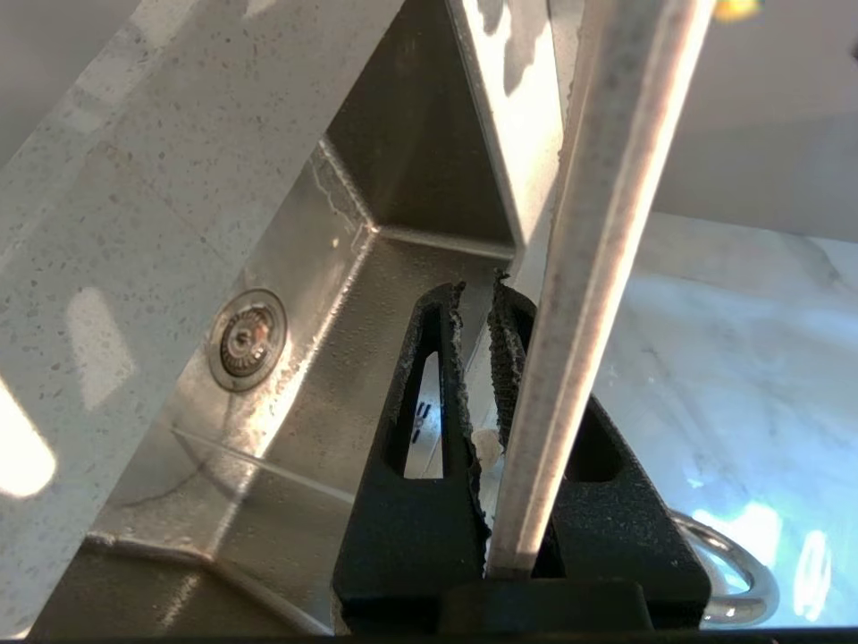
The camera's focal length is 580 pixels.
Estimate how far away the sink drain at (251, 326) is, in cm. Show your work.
Physical span ≈ 11.4 cm
Endpoints: (227, 388), (265, 291)
Span in pixels = √((265 − 227)² + (388 − 291)²) = 104 px
Distance from the camera = focal length × physical span / span in pixels = 580 × 11.4 / 104 = 63.6 cm
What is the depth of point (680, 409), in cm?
69.2
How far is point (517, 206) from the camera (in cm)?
67.1
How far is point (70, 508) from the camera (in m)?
0.242
